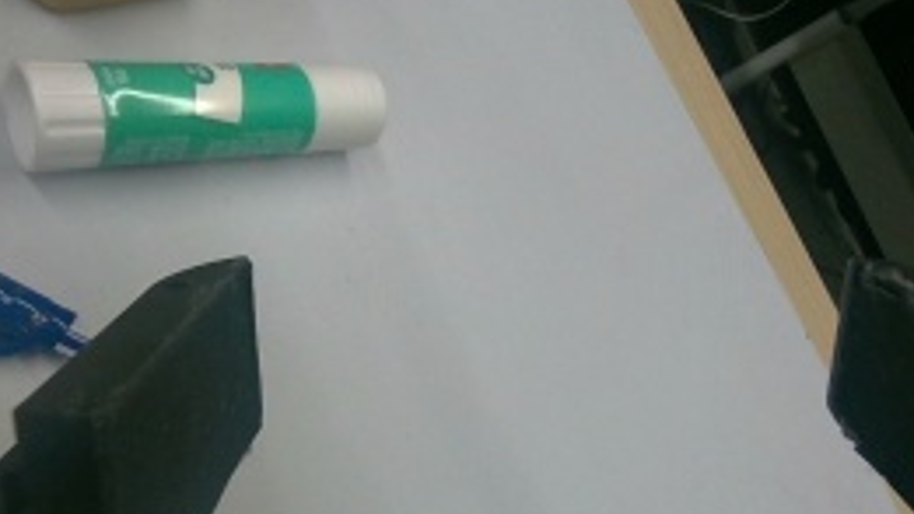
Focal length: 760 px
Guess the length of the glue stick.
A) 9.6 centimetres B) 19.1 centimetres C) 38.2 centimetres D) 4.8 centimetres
A)
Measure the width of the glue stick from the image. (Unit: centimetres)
2.3 centimetres.
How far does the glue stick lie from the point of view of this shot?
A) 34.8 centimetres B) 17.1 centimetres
B)
